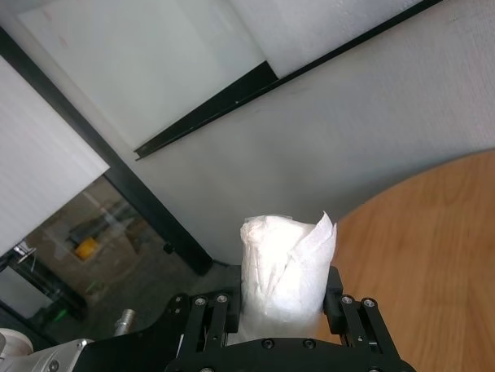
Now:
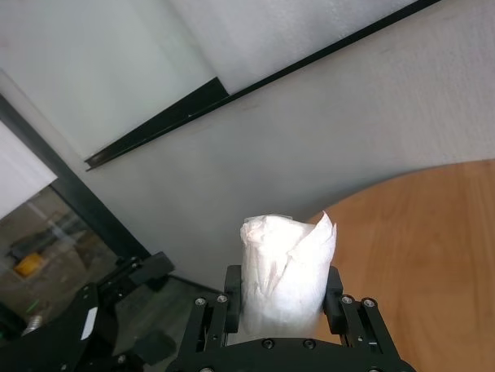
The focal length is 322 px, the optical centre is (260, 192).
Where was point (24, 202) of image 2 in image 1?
[80, 191]
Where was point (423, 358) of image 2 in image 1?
out of view
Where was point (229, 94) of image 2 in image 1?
[278, 77]
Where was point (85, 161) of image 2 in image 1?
[135, 151]
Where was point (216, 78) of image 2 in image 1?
[265, 62]
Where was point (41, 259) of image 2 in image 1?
[95, 243]
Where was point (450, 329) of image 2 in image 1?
out of view
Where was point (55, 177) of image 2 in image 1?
[108, 167]
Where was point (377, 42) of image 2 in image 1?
[443, 11]
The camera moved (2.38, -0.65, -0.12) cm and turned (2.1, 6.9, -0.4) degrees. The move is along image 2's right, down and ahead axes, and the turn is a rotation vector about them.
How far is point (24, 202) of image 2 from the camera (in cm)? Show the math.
Same point in image 1: (80, 191)
Lens distortion: small
Without the rotation = (80, 191) rotated by (-2.1, -6.9, 0.4) degrees = (25, 202)
Disparity in x = 25 - 24 = 1 px, too small to triangulate
Depth ~ 177.9 cm
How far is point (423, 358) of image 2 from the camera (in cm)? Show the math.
Same point in image 1: out of view, so can't triangulate
Depth ~ 30.3 cm
